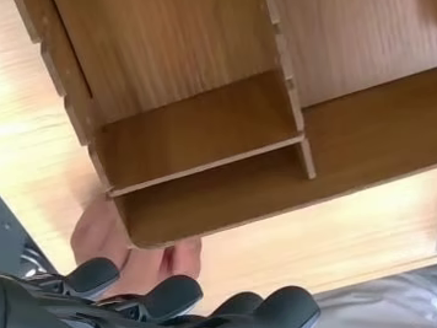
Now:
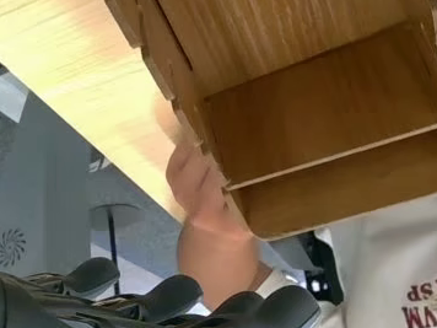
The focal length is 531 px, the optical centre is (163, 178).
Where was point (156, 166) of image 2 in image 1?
[62, 237]
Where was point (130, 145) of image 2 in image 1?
[40, 209]
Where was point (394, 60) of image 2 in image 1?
[260, 97]
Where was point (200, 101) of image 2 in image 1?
[96, 122]
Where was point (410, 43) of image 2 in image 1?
[273, 86]
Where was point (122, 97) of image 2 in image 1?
[37, 152]
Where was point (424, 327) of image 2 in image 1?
out of view
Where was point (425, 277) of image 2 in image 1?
out of view
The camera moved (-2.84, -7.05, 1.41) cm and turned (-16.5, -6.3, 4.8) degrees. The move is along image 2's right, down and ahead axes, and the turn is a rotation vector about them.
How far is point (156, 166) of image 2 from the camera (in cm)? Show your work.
In image 1: (62, 237)
Lens distortion: small
Corrected for the turn = (62, 237) rotated by (16.5, 6.3, -4.8) degrees = (120, 89)
Shift in y = 89 - 166 = -77 px
Pixels from centre = 89 - 178 = -89 px
Depth = (focal length * move down - pixels from centre * move ahead) / shift = (531 * (-7.05) - (-89) * 1.41) / (-77) = (-3743.55 - (-125.49)) / (-77) = -3618.06 / (-77) = 47.0 cm
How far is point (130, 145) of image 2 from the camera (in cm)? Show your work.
In image 1: (40, 209)
Lens distortion: small
Corrected for the turn = (40, 209) rotated by (16.5, 6.3, -4.8) degrees = (95, 63)
Shift in y = 63 - 145 = -82 px
Pixels from centre = 63 - 178 = -115 px
Depth = (focal length * move down - pixels from centre * move ahead) / shift = (531 * (-7.05) - (-115) * 1.41) / (-82) = (-3743.55 - (-162.15)) / (-82) = -3581.4 / (-82) = 43.7 cm
